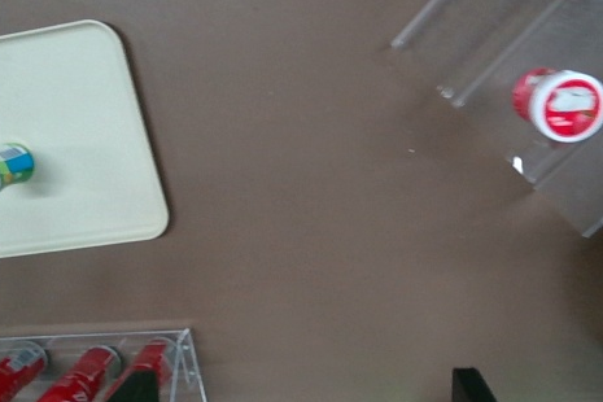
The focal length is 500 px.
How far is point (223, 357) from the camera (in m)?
0.687
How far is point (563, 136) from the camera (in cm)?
39.2
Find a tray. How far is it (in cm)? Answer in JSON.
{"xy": [62, 136], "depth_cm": 60.7}
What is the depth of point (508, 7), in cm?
52.5
